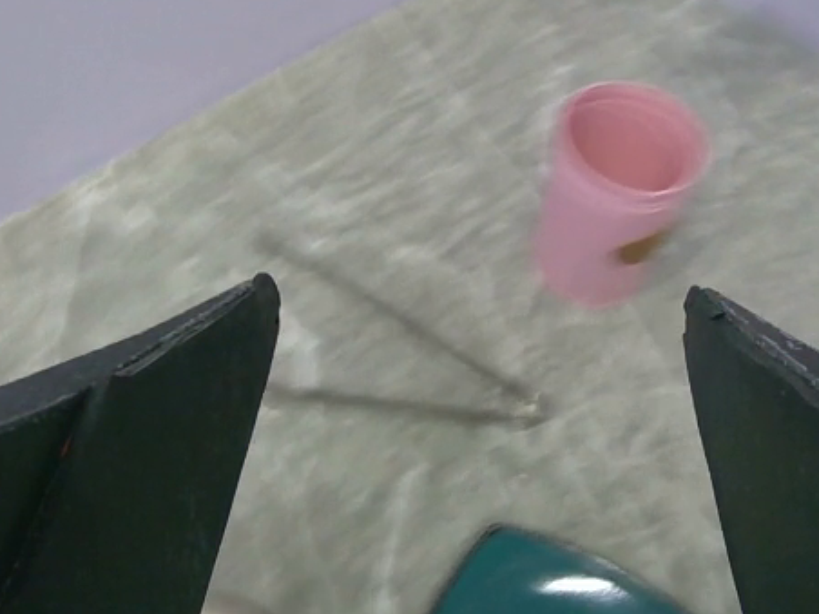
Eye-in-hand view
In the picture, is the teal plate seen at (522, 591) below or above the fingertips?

below

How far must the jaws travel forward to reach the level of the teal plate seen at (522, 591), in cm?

2.0 centimeters

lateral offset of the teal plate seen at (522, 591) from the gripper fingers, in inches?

0.6 inches to the right

